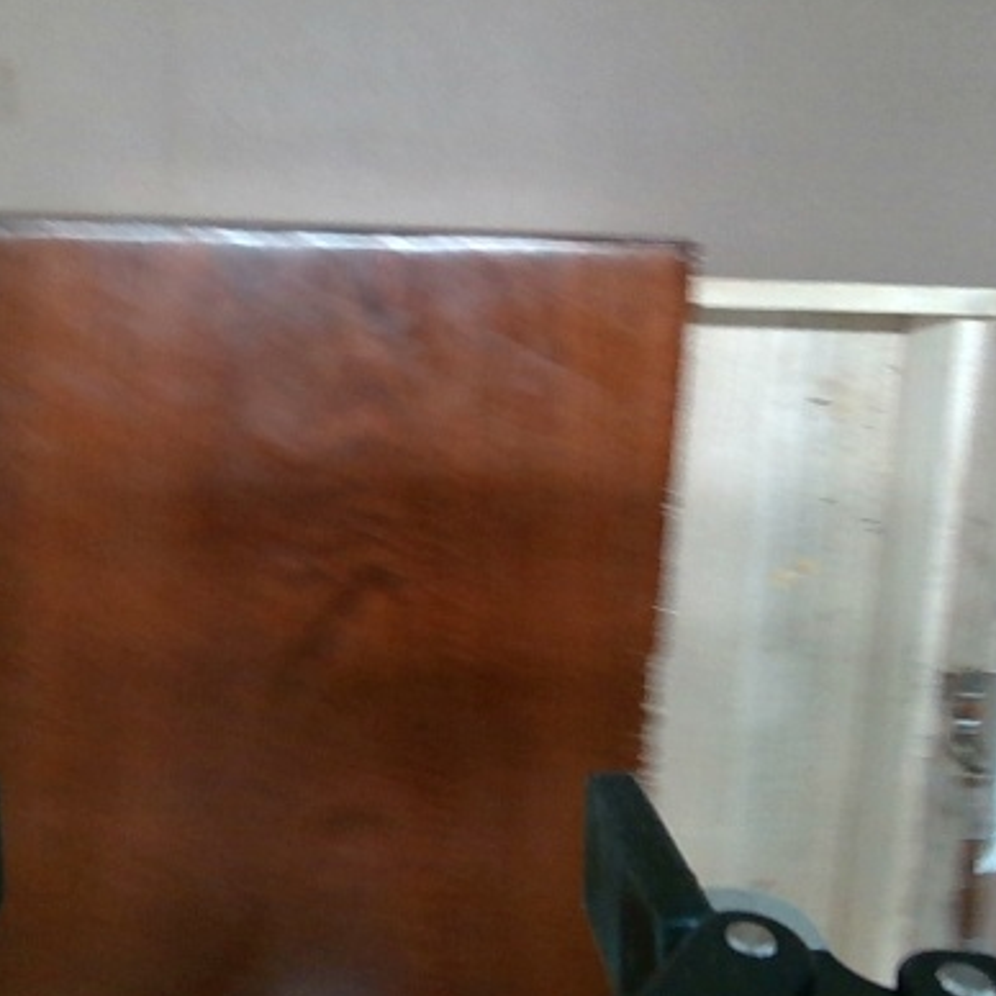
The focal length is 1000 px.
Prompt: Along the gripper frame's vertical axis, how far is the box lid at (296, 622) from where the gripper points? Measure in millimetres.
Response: down: 21 mm

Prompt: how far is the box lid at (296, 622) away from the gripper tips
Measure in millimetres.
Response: roughly 179 mm

